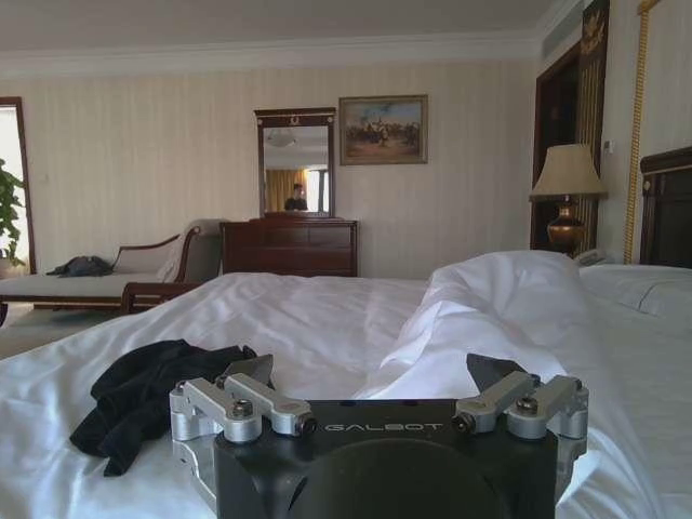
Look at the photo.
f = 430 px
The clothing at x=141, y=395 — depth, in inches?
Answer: 23.7 in
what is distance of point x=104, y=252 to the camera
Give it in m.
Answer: 4.132 m
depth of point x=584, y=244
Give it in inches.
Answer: 105.7 in
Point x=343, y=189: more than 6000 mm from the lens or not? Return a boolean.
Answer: false
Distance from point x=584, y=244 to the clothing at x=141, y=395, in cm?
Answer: 276.7 cm
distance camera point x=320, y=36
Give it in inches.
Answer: 144.8 in
